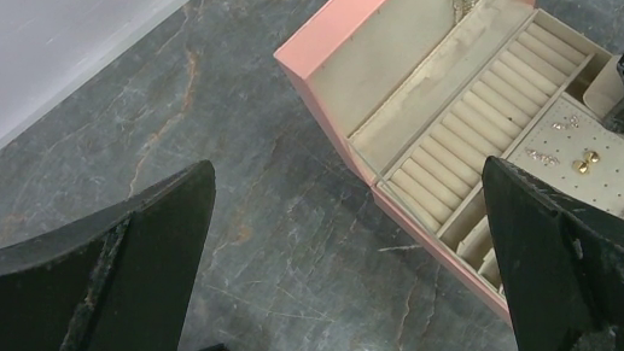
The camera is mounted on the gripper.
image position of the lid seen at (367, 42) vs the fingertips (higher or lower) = higher
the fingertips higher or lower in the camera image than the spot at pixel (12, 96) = lower
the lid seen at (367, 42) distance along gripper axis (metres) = 0.15
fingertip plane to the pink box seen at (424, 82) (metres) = 0.18
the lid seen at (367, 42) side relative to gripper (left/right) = right
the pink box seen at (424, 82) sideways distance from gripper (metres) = right 0.06
